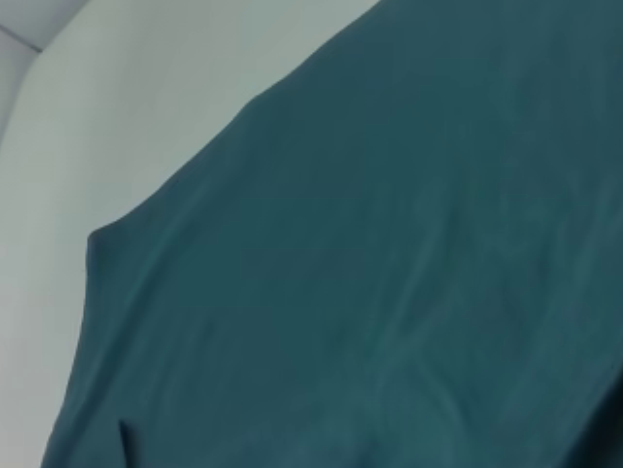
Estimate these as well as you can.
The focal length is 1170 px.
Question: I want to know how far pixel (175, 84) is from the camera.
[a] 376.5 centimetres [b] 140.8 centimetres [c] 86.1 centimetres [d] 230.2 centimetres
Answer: c

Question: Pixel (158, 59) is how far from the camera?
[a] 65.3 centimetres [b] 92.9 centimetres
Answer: b

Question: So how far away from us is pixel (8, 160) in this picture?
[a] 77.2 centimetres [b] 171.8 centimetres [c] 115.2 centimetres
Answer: c

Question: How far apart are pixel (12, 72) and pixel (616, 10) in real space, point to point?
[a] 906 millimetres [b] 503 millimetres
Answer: a

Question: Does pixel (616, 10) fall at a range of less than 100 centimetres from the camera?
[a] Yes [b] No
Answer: a

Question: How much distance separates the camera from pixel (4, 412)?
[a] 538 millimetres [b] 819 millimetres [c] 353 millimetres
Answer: b

